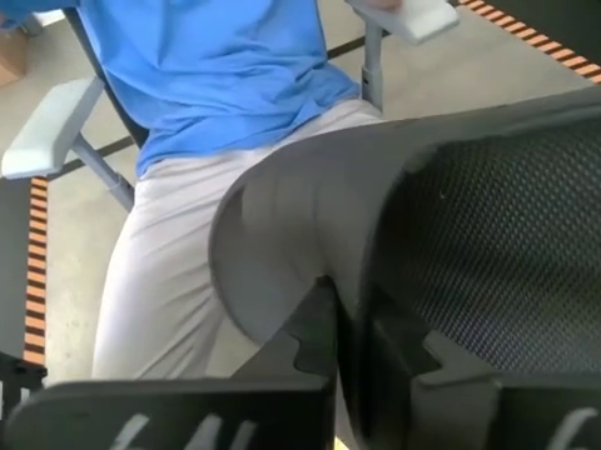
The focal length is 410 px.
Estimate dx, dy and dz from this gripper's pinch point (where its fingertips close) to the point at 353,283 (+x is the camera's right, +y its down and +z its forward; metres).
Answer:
(-0.002, -0.006, -0.022)

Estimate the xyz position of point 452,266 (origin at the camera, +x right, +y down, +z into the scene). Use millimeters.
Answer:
(50, 14, 133)

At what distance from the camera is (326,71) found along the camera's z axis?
665 millimetres

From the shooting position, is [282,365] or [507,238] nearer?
[282,365]

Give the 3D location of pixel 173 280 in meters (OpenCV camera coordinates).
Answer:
(-0.182, 0.080, 0.588)

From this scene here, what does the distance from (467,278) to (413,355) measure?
0.078 m

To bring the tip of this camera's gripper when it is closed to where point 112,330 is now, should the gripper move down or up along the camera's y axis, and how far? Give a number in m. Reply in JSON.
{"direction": "down", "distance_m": 0.127}

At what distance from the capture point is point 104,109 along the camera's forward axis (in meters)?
2.180

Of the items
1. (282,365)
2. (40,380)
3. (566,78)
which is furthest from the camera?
(566,78)

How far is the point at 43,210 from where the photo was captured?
1776 millimetres

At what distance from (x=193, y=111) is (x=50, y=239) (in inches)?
55.22

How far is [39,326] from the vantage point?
4.761ft

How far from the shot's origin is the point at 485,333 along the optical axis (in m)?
0.136

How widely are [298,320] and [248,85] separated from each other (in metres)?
0.579

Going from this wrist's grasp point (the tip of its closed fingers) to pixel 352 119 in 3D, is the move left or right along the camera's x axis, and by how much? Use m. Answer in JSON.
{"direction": "right", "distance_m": 0.070}

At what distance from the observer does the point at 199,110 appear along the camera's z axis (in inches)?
24.13

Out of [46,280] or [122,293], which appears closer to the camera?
[122,293]

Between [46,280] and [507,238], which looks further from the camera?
[46,280]

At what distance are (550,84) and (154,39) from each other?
1.489m

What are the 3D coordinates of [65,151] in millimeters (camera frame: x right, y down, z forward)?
(-358, -112, 626)

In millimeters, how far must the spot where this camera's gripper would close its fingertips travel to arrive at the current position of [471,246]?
47

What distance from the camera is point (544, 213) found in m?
0.115

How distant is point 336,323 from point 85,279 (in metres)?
1.674

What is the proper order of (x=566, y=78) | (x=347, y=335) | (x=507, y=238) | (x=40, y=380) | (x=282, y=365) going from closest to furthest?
1. (x=282, y=365)
2. (x=347, y=335)
3. (x=507, y=238)
4. (x=40, y=380)
5. (x=566, y=78)

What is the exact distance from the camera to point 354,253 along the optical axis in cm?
8.4

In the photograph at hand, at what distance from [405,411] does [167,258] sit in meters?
0.575

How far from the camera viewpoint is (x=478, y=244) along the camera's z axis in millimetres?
127
